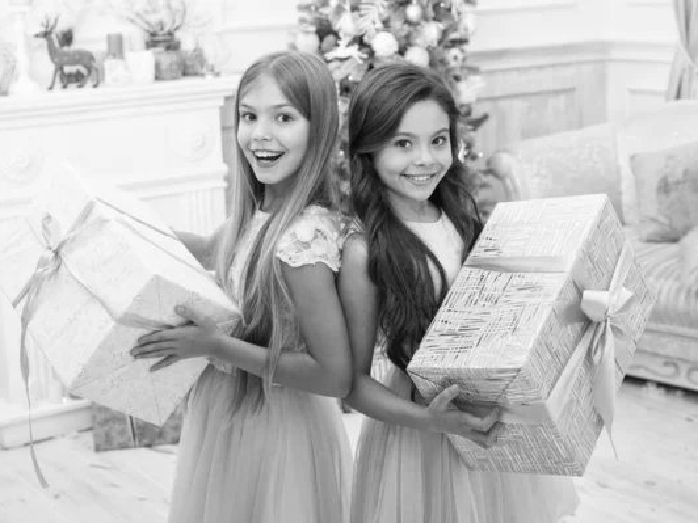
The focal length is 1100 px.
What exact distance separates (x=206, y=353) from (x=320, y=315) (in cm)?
19

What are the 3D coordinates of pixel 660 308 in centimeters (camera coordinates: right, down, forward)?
(108, 16, 381)

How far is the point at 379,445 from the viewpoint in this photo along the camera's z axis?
1966 millimetres

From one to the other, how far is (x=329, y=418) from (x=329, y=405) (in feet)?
0.09

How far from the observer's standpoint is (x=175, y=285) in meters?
1.67

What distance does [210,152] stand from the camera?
3985mm

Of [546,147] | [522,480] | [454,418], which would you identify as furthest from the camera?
[546,147]

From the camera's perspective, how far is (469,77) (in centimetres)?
450

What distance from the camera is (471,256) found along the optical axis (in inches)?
72.1

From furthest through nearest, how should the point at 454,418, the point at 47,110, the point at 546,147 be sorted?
the point at 546,147 → the point at 47,110 → the point at 454,418

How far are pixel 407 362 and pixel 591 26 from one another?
3.87 m

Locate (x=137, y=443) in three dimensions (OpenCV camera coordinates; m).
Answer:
(-0.70, 0.60, 3.63)

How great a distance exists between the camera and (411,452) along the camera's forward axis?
6.26 feet

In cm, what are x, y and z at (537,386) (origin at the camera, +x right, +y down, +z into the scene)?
(27, 18, 159)

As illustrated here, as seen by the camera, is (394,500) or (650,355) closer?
(394,500)

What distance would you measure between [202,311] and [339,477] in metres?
0.51

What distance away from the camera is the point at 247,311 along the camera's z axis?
1.88 meters

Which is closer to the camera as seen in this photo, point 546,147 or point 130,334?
point 130,334

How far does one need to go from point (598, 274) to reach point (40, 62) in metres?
2.62

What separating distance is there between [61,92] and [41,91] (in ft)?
0.30

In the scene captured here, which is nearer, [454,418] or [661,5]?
[454,418]

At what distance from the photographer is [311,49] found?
4.05m

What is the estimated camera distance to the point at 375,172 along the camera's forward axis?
74.0 inches
